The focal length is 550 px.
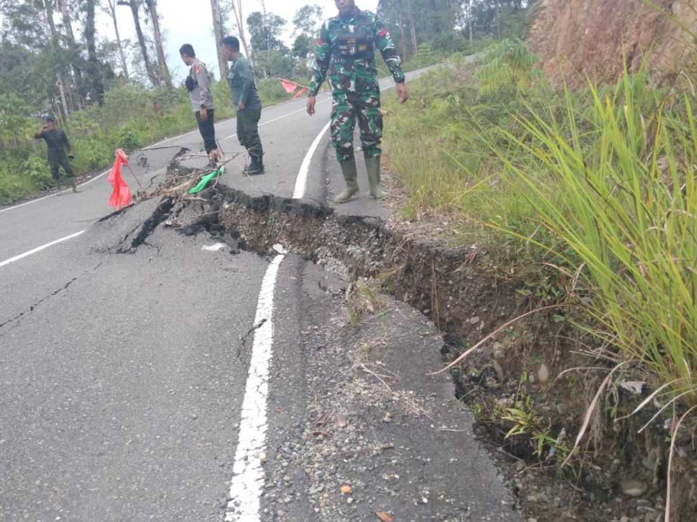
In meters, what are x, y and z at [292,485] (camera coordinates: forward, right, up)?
(2.51, -0.26, -1.03)

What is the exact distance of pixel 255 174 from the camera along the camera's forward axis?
8.10 m

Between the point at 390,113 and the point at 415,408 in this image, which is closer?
the point at 415,408

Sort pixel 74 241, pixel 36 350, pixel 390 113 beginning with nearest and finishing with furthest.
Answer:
1. pixel 36 350
2. pixel 74 241
3. pixel 390 113

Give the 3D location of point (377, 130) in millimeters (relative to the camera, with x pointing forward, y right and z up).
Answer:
(5697, 299, 1356)

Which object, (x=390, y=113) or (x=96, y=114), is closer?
(x=390, y=113)

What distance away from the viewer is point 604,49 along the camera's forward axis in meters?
7.12

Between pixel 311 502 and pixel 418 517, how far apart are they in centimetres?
47

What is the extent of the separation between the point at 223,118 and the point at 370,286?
19009 millimetres

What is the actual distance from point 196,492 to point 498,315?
2054mm

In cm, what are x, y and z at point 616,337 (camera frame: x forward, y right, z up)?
(235, 115, -33)

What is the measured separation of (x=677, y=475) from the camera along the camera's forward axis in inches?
83.1

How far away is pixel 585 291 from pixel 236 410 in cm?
201

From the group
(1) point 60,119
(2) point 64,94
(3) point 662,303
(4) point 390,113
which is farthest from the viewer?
(2) point 64,94

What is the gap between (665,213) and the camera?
207cm

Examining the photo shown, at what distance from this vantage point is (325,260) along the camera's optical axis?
5.46 m

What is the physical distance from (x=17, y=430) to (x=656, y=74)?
20.7ft

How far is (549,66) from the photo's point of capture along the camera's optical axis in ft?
27.9

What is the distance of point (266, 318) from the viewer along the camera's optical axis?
168 inches

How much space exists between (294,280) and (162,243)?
2.31 metres

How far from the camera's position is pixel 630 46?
21.4 ft

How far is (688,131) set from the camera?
8.51 ft

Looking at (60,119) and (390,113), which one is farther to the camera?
(60,119)
